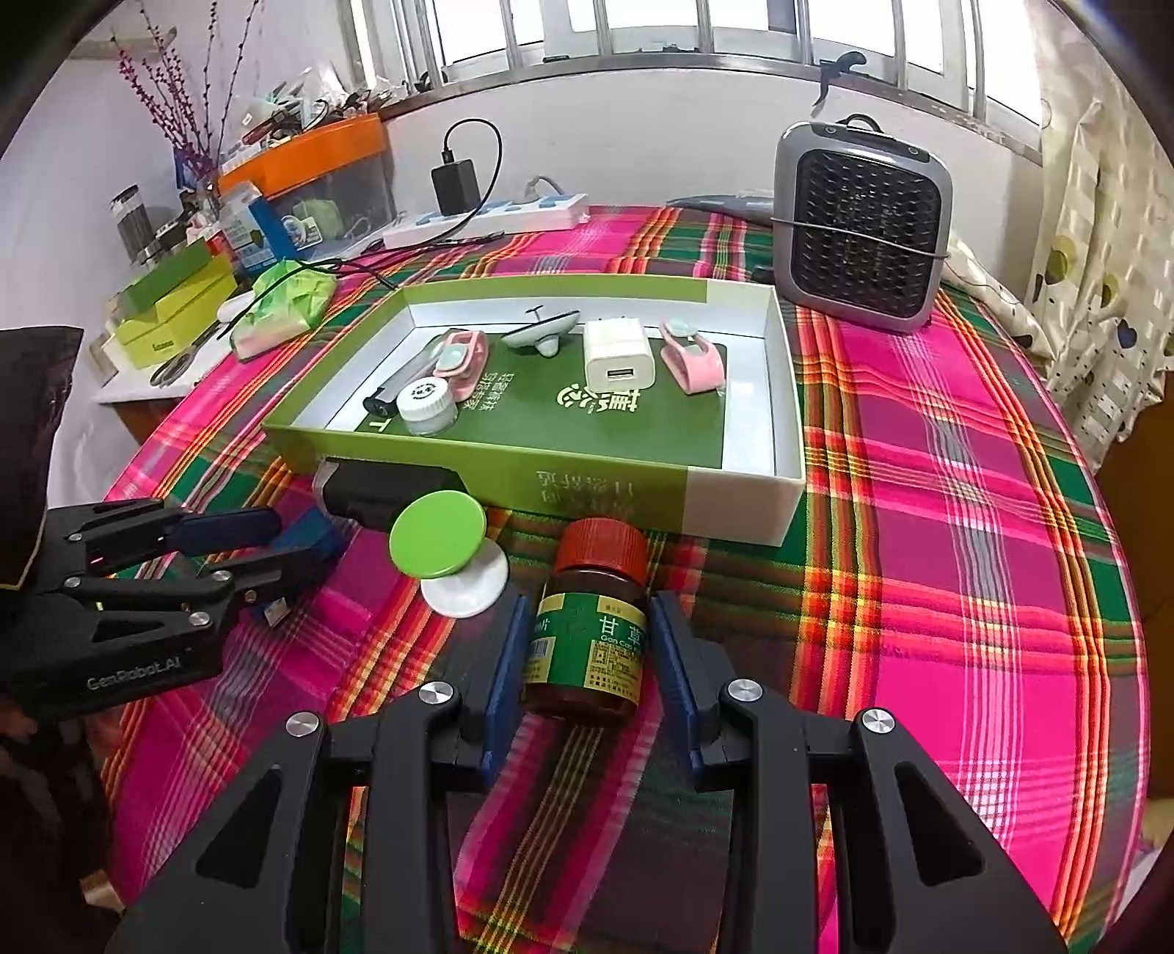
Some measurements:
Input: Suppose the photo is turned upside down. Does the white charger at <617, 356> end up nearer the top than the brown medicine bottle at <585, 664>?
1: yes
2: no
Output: 2
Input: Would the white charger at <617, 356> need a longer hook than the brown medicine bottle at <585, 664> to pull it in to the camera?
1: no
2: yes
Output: 2
